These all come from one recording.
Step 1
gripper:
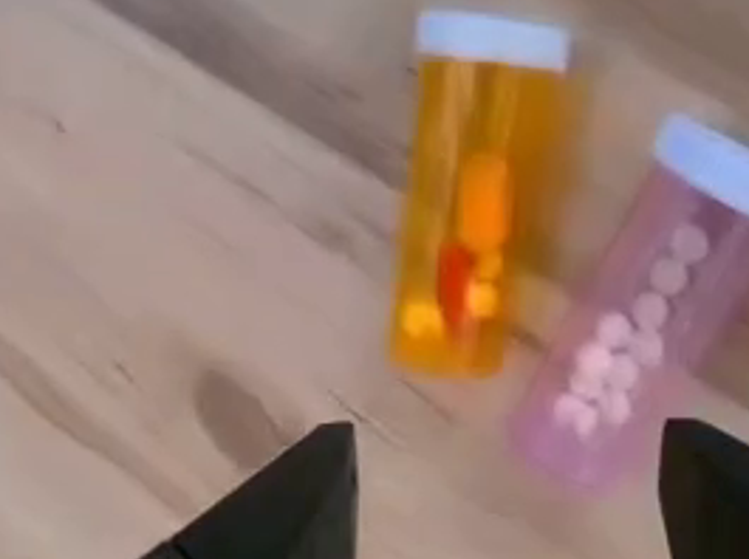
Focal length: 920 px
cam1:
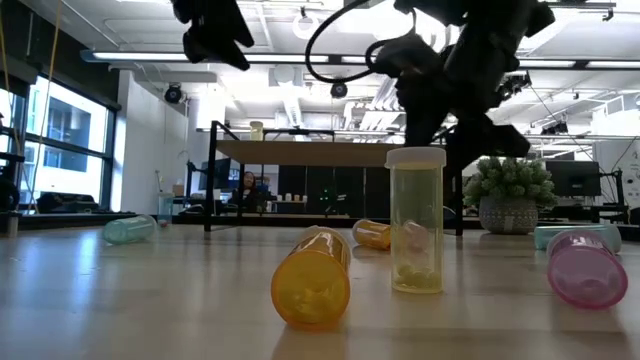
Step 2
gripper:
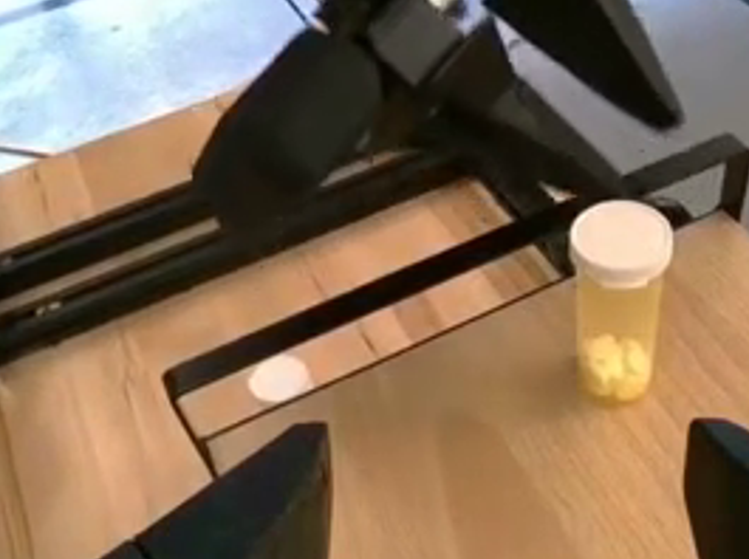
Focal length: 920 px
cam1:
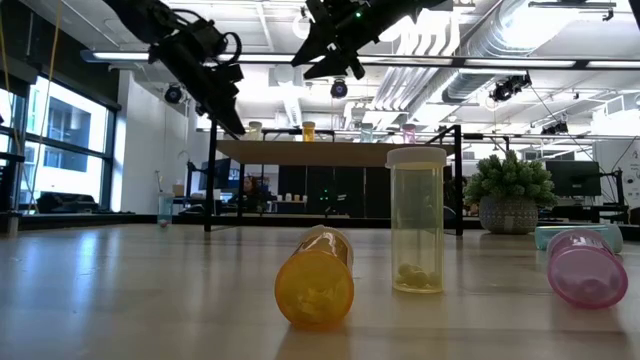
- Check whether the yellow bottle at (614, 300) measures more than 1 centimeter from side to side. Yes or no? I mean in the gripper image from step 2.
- yes
